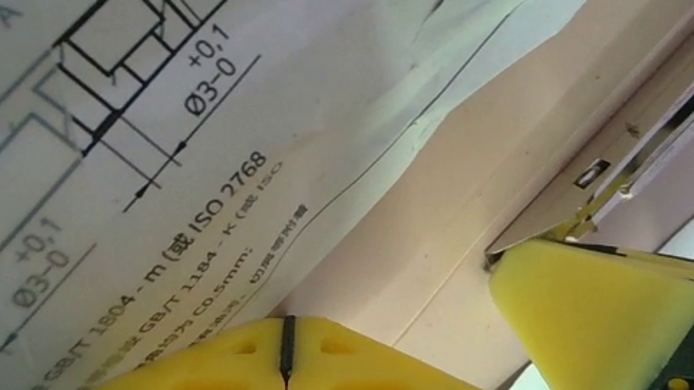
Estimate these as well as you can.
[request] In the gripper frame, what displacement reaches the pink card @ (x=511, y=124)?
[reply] 4.1 centimetres right, then 2.4 centimetres up, then 2.4 centimetres forward
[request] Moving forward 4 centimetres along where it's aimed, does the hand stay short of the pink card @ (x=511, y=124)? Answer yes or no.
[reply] no
